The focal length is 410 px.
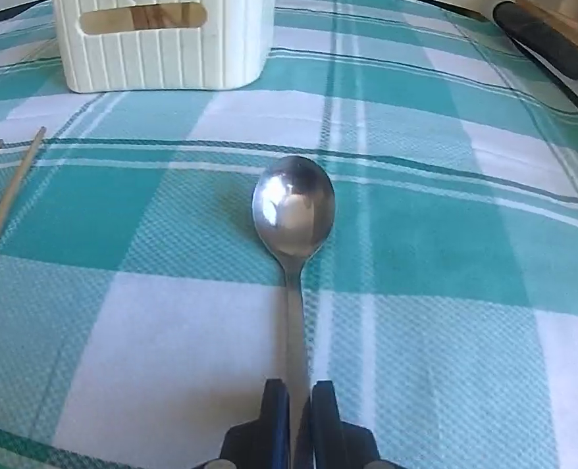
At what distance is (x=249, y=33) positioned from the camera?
0.830 ft

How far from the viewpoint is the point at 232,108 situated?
258mm

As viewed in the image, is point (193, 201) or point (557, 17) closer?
point (193, 201)

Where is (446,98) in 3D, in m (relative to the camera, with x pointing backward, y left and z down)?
(-0.299, -0.126, -0.114)

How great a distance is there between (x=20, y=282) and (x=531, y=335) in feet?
0.73

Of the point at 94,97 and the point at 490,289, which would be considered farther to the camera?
the point at 94,97

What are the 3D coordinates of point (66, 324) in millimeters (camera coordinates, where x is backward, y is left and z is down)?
(-136, 86, 32)

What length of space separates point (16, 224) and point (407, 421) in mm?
198

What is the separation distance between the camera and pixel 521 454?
10.9 cm

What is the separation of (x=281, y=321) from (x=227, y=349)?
2.3 cm

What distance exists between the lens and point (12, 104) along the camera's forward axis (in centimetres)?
27.4

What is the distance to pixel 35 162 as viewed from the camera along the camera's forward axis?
210 mm

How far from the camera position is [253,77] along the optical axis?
28.3 centimetres

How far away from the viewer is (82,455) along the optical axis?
0.335 ft

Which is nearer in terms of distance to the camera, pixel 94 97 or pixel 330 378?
pixel 330 378

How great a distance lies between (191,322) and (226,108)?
0.536 feet

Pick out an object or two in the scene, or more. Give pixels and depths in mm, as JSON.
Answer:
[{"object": "table", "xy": [435, 289], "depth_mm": 159}, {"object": "spoon", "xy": [294, 223], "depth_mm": 167}]

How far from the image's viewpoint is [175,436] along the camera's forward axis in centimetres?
11.1
